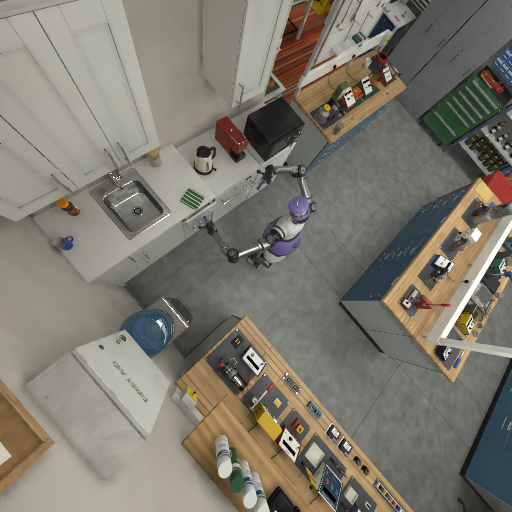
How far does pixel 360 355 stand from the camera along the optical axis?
9.682 ft

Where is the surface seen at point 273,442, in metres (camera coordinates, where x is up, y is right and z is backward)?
(-1.443, 0.135, -1.654)

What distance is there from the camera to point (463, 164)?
4.351 meters

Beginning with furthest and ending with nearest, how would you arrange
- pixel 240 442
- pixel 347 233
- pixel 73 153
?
pixel 347 233, pixel 240 442, pixel 73 153

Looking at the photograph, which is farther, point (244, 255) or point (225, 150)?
point (225, 150)

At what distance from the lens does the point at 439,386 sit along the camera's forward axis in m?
3.157

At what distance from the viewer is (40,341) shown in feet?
2.586

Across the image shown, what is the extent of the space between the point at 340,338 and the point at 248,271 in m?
1.567

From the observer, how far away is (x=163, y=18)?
1128 millimetres

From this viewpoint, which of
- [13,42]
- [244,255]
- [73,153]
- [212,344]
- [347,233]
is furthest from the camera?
[347,233]

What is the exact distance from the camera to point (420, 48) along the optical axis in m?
3.595

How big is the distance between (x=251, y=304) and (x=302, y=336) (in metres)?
0.802

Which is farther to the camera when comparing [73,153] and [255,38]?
[255,38]

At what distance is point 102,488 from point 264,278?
2.336 metres

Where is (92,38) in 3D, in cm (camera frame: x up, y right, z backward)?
(75.4, -56.7, -74.1)

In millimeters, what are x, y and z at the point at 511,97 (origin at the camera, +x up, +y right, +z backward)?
(2575, 4150, -3472)

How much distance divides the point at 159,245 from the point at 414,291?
2.649m

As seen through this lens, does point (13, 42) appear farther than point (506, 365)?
No

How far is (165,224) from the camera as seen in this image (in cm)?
178.0

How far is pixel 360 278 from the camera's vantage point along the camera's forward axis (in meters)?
3.032

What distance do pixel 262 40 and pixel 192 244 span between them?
201.2cm

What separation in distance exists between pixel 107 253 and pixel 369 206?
3643 mm

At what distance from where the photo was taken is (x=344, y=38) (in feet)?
6.935
